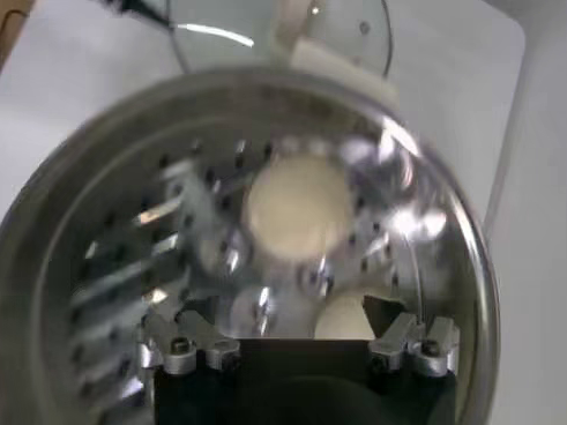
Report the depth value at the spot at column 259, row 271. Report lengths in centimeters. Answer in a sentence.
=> From the lens, the spot at column 259, row 271 is about 27.6 cm away.
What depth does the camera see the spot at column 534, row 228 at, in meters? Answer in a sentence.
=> The spot at column 534, row 228 has a depth from the camera of 0.460 m.
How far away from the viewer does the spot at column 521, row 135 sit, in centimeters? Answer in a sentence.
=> Looking through the camera, the spot at column 521, row 135 is about 53.3 cm away.
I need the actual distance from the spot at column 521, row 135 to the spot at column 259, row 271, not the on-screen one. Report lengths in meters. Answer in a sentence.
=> A string stretched from the spot at column 521, row 135 to the spot at column 259, row 271 would measure 0.459 m.
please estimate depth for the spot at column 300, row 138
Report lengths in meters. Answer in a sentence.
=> The distance between the lens and the spot at column 300, row 138 is 0.282 m.
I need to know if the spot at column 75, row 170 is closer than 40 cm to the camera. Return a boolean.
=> True
